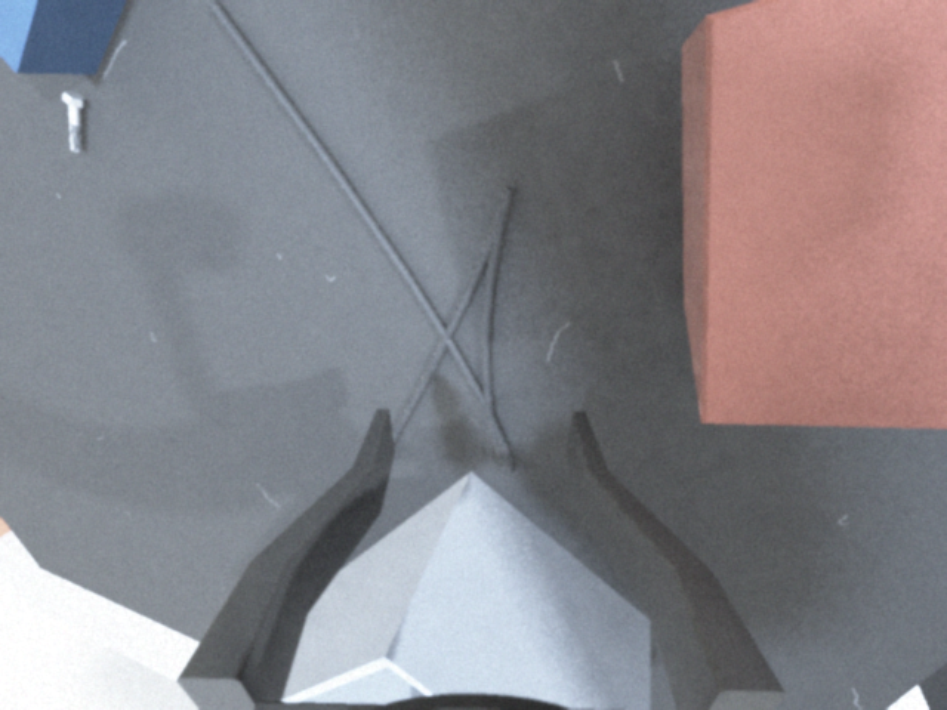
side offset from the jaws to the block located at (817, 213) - right 5.2 cm
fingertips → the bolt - 21.2 cm
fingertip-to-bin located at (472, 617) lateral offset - left 0.2 cm
